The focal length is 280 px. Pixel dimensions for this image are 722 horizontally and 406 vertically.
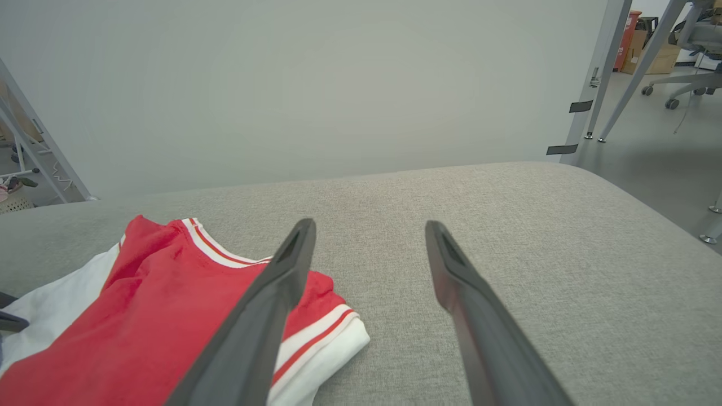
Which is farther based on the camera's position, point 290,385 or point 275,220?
point 275,220

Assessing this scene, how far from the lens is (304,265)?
0.298ft

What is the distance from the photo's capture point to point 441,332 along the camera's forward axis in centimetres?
18.7

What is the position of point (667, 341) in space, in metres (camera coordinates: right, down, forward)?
(0.204, 0.093, 0.171)

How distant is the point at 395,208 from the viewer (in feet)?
1.04

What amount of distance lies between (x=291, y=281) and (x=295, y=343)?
3.67 inches

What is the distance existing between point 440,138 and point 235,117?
435 mm

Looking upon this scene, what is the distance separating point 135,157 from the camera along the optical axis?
64.3cm

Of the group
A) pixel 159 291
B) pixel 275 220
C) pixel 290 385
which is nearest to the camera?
pixel 290 385

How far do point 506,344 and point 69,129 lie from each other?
0.91 m

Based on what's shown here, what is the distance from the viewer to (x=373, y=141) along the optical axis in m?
0.60

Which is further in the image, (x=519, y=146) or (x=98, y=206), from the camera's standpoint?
(x=519, y=146)

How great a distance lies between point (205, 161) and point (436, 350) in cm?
64.6

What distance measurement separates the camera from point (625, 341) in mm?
174

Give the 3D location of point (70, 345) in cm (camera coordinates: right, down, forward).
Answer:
(-17.6, 8.8, 15.9)

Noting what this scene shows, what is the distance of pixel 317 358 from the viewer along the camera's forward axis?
0.15 metres

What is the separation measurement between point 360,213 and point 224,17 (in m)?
0.44

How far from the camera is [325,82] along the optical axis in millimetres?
533

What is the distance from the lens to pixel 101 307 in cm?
18.6

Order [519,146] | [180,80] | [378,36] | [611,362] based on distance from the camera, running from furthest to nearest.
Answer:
[519,146], [180,80], [378,36], [611,362]

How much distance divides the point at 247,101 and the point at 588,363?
0.62 m

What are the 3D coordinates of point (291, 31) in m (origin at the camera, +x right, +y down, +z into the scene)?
(-0.121, -0.302, 0.487)

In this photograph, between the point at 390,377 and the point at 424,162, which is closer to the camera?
the point at 390,377
